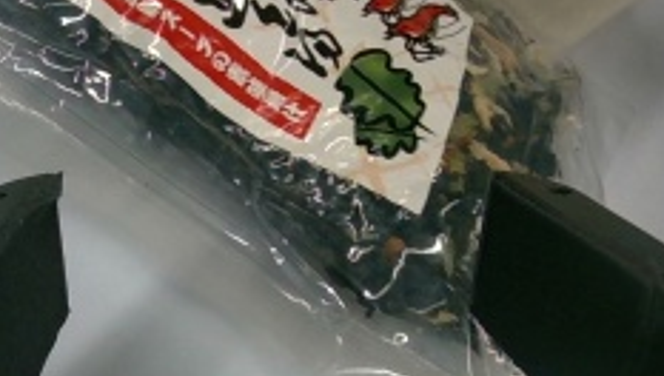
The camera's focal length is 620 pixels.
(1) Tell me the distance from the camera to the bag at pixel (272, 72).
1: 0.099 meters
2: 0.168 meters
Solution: 2
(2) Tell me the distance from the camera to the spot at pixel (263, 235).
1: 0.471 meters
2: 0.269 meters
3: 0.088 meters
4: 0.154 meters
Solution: 4
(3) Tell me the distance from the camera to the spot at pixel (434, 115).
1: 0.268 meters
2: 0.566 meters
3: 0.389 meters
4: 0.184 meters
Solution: 4
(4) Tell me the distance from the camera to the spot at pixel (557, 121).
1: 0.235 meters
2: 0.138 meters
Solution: 1
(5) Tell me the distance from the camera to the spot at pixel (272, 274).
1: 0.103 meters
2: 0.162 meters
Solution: 2
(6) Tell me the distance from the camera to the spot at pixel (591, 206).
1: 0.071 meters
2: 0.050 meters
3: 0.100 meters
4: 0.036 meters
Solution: 3
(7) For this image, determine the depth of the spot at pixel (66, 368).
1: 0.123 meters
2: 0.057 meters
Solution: 1
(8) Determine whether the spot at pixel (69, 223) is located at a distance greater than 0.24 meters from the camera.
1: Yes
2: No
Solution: 2
